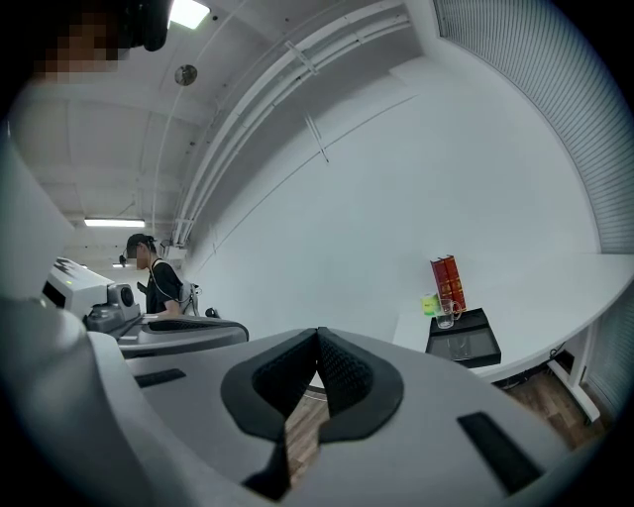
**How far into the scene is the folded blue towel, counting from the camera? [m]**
I'd need a view that shows the folded blue towel, and this one doesn't.

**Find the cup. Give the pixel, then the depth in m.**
<447, 314>, 0.462 m

